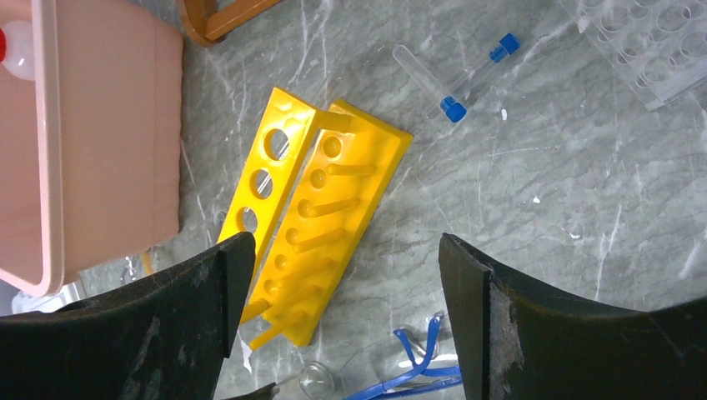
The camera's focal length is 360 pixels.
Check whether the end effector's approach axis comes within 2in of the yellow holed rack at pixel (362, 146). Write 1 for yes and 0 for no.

0

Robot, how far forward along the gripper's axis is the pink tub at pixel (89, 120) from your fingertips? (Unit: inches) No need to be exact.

7

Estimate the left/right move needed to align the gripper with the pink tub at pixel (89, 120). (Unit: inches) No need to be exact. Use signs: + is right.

-9

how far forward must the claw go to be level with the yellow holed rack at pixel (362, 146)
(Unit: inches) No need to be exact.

6

